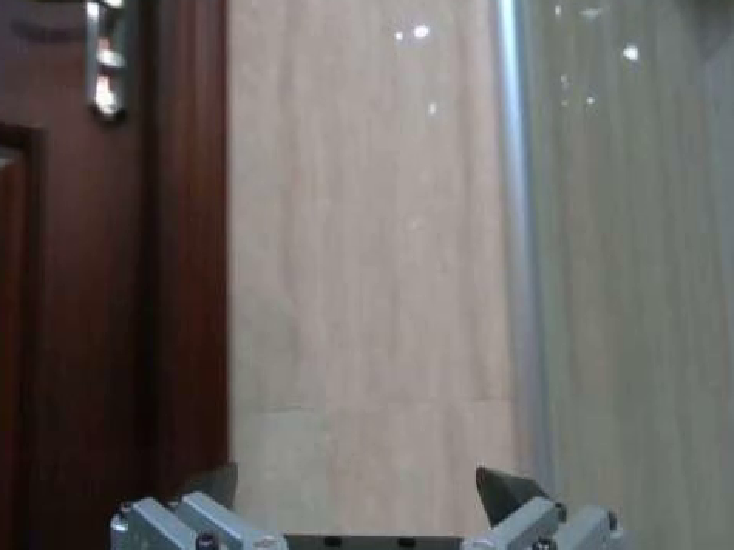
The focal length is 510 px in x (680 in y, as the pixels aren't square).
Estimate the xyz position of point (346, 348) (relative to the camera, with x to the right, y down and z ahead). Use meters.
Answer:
(-0.026, 0.071, 0.647)

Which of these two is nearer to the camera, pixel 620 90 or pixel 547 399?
pixel 547 399

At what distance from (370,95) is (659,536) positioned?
0.839 meters

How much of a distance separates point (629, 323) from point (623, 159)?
0.259 meters

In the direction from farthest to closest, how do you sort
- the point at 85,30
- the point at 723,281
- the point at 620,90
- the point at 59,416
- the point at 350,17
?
the point at 723,281 > the point at 620,90 > the point at 350,17 > the point at 85,30 > the point at 59,416

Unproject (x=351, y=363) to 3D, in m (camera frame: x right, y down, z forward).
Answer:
(-0.020, 0.087, 0.648)

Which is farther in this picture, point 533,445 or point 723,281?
point 723,281

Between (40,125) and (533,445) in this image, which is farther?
(533,445)

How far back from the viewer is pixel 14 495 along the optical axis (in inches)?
19.81

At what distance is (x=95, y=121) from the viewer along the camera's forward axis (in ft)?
1.961

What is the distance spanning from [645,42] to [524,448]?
0.830 metres

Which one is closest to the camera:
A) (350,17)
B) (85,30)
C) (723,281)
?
(85,30)

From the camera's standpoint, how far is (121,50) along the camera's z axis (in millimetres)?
617

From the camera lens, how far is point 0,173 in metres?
0.538

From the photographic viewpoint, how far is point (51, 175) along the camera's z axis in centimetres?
56.5

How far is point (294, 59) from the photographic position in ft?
2.178

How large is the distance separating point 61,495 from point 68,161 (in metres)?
0.289

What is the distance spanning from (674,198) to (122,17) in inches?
46.08

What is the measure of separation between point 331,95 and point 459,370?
0.348 metres

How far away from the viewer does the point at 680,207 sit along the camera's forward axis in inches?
47.74

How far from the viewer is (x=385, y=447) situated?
2.162 ft

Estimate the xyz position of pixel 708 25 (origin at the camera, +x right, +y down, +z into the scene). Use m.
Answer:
(0.888, -0.485, 1.393)

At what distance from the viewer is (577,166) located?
966mm
